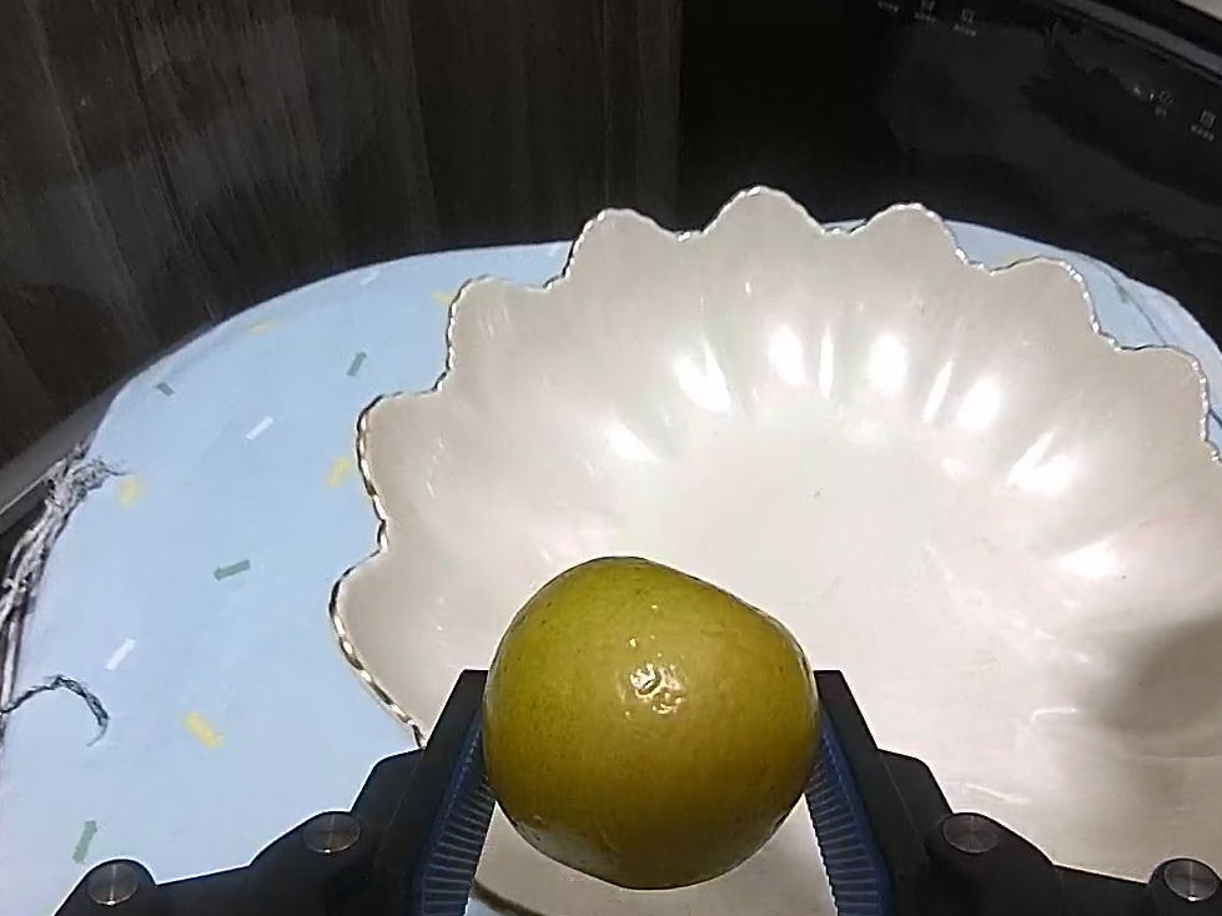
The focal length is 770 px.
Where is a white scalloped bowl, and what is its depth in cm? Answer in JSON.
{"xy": [986, 508], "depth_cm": 26.4}
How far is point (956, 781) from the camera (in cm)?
19.9
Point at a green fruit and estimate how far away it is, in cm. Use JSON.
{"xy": [647, 705], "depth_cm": 8.8}
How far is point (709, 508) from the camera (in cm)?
26.5
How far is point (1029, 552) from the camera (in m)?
0.25
